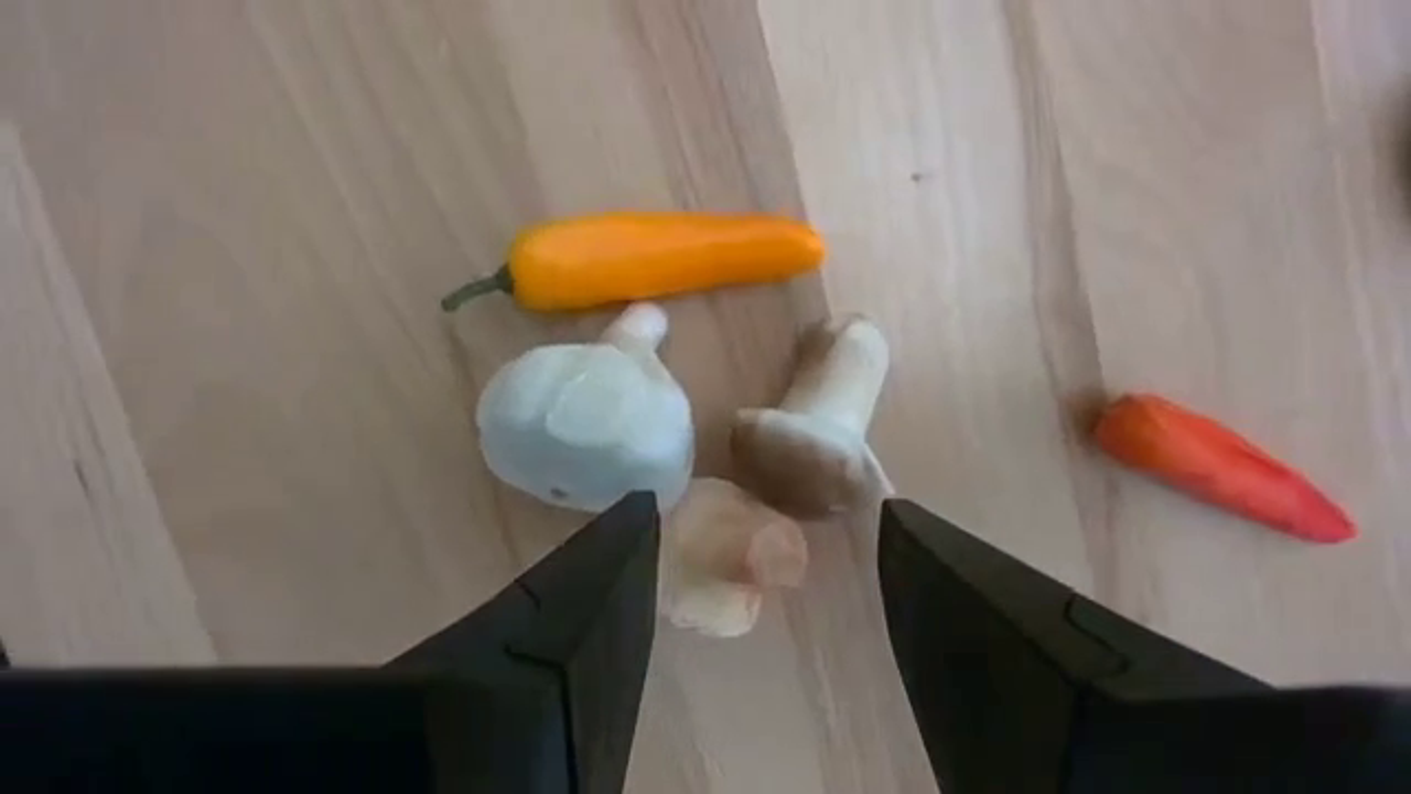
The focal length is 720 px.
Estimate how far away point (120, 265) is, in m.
0.14
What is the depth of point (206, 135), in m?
0.13
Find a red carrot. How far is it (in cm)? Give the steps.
Position in the image: (1218, 468)
Endpoints: (1206, 503), (1239, 435)
Apparent size = sqrt((1239 - 1206)^2 + (503 - 435)^2) = 76 px
Actual size ≈ 1.3 cm
Depth = focal length * actual size / apparent size = 720 * 1.3 / 76 = 12.3 cm
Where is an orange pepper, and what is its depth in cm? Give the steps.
Position in the image: (642, 256)
Endpoints: (480, 278), (818, 232)
Apparent size = sqrt((818 - 480)^2 + (278 - 232)^2) = 341 px
Actual size ≈ 6.3 cm
Depth = focal length * actual size / apparent size = 720 * 6.3 / 341 = 13.3 cm
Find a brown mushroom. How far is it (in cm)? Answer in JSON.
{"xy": [814, 420], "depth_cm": 11.7}
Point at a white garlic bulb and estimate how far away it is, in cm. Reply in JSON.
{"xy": [585, 426], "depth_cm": 10.8}
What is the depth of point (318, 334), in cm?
13.7
